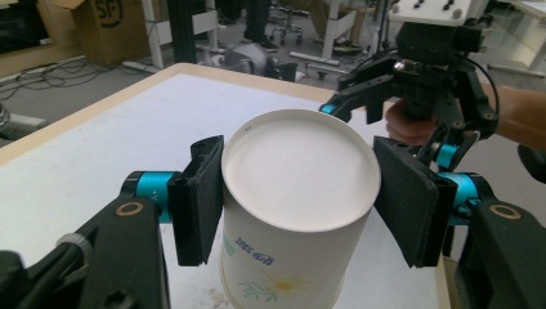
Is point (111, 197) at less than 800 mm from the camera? Yes.
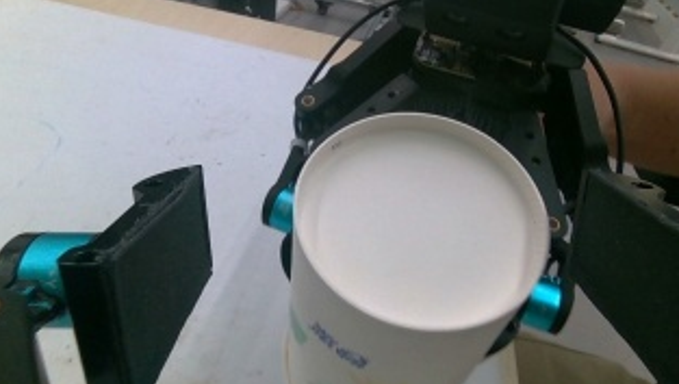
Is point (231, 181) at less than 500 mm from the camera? Yes.
